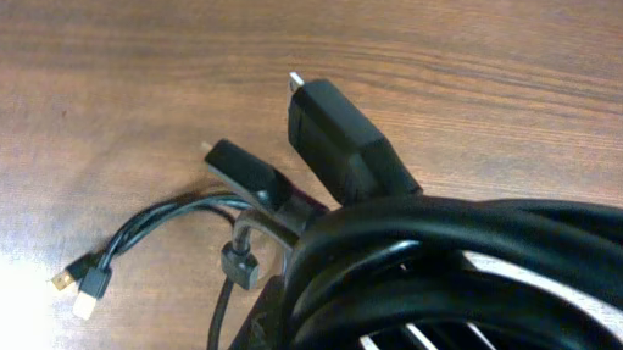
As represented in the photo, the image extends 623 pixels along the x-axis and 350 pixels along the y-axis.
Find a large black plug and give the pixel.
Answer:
(343, 145)

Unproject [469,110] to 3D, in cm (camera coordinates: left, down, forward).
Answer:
(-13.0, -5.3, 32.3)

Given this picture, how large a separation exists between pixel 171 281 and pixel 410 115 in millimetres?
230

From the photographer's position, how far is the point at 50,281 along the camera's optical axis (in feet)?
0.99

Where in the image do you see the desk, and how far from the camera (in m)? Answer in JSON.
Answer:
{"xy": [100, 35], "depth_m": 0.288}

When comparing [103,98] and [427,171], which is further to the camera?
[427,171]

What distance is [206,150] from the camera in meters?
0.30

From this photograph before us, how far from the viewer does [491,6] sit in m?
0.32

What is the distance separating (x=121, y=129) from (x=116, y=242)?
0.09m

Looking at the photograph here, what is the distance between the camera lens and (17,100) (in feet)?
0.94

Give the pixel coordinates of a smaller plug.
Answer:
[251,176]

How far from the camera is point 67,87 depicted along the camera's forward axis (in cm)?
28.9

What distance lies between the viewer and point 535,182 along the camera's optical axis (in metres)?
0.34

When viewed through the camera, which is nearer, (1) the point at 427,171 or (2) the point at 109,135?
(2) the point at 109,135

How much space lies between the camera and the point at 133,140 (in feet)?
0.98

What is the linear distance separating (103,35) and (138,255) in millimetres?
168

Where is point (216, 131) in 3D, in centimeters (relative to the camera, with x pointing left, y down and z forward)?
(7.3, -3.4, 30.3)

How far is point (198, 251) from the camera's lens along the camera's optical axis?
0.31 metres

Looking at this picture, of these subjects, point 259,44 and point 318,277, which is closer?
point 318,277
